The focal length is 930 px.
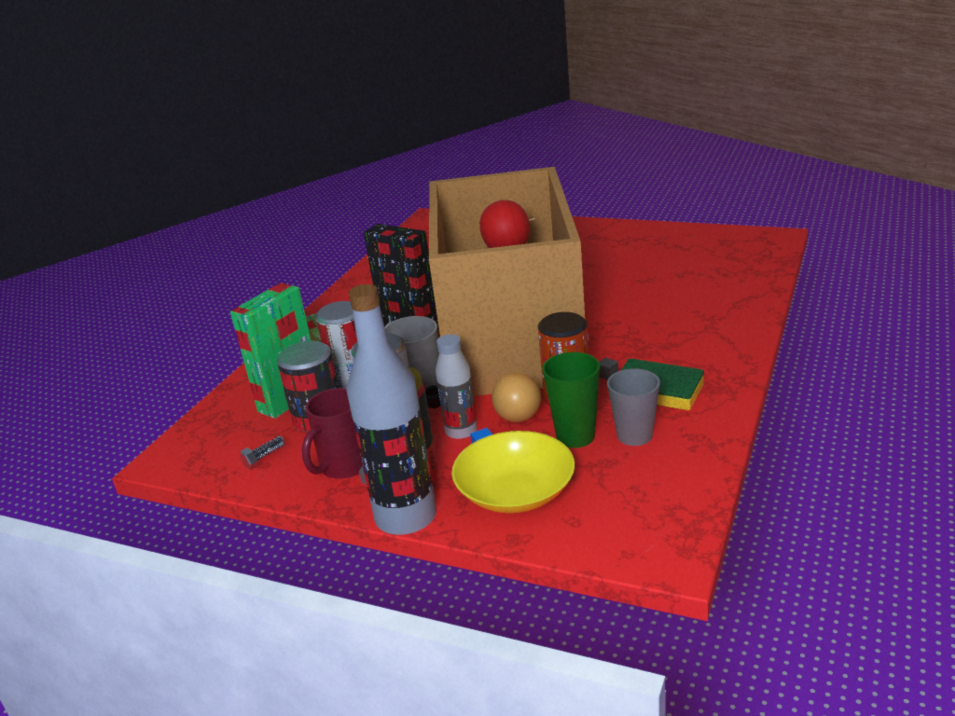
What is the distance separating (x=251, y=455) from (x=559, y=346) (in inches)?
16.91

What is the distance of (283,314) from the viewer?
4.253 feet

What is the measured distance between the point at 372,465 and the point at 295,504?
17.0 cm

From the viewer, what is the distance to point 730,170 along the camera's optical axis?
3929 millimetres

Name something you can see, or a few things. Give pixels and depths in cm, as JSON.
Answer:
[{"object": "ball", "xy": [516, 397], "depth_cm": 121.5}]

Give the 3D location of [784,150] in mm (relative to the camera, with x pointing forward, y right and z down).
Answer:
(4061, 1347, -910)

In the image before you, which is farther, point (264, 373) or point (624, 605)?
point (624, 605)

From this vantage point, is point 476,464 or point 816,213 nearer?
point 476,464

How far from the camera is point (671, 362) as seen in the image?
134.6 cm

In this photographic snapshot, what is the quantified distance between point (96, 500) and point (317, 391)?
141.3 centimetres

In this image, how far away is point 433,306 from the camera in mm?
1486

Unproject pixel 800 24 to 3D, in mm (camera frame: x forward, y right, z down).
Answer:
(3761, 1312, -1354)

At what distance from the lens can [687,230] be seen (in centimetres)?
173.7

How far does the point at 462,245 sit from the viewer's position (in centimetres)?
151.9

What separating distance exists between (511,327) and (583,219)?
2.078 feet

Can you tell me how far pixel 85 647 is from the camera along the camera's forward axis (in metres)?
0.973

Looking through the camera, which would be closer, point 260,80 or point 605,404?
point 605,404

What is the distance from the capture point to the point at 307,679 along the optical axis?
2.742 feet
